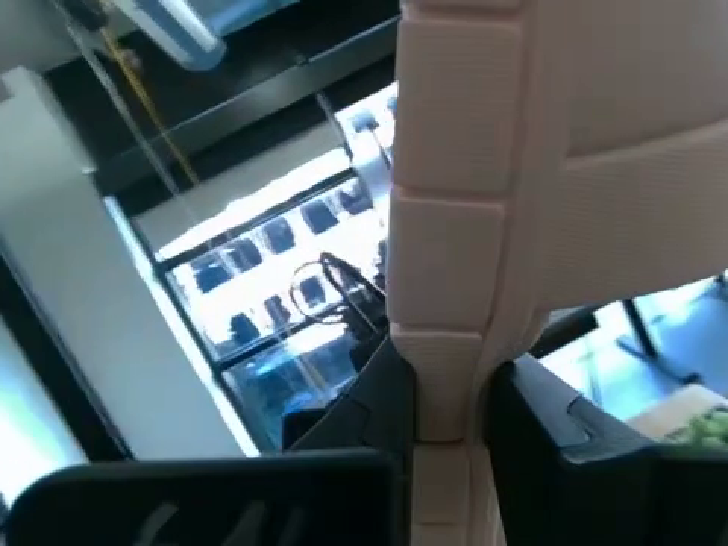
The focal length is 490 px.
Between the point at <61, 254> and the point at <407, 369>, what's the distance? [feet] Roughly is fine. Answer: 13 ft.
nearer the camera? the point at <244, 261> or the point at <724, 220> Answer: The point at <724, 220>.
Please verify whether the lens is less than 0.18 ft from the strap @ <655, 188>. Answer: No.
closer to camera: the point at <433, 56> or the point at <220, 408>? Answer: The point at <433, 56>.
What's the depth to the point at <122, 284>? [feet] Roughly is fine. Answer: 11 ft.
